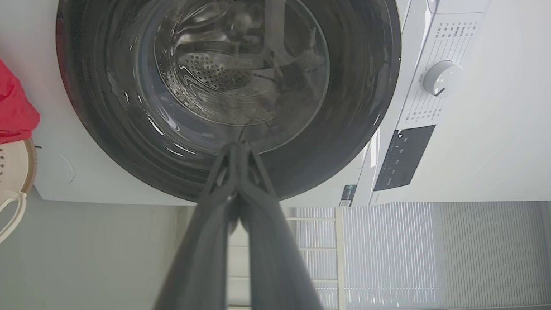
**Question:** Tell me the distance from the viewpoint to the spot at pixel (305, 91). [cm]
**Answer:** 45.8 centimetres.

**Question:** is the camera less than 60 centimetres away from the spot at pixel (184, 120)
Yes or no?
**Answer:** Yes.

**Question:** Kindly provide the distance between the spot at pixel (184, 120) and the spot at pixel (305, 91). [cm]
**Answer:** 23.1 centimetres.

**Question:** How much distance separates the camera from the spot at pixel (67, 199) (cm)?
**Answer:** 59.4 centimetres.

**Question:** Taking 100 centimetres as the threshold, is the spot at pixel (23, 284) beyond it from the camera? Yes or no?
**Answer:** No.

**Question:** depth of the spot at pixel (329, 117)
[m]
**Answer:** 0.458 metres.

